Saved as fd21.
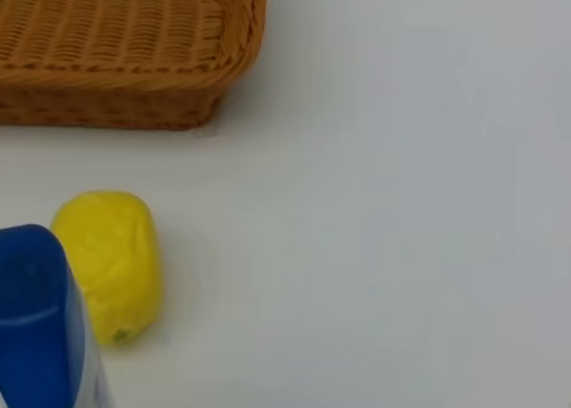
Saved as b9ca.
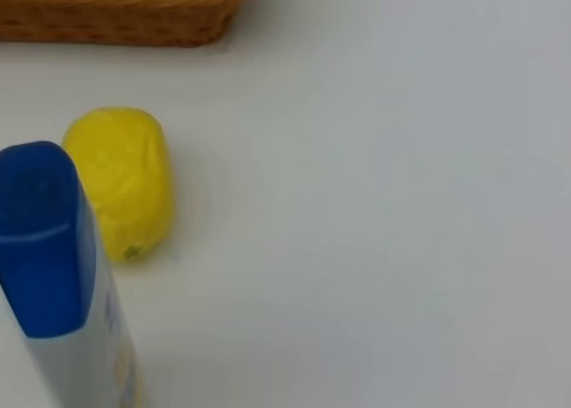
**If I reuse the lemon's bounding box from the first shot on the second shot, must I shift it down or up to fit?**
up

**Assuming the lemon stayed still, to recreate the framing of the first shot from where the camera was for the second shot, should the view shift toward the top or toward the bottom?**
toward the top

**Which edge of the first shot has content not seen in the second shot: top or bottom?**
top

